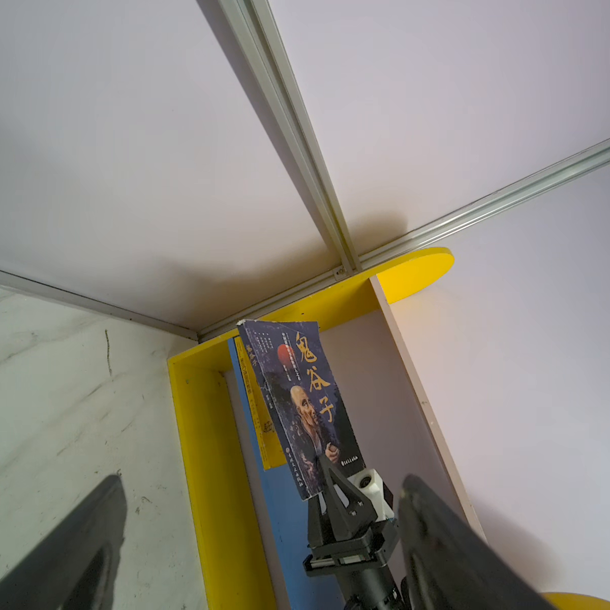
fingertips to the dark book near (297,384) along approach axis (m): 0.29
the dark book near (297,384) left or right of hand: right
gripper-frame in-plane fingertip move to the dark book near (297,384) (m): 0.04 right, 0.21 down
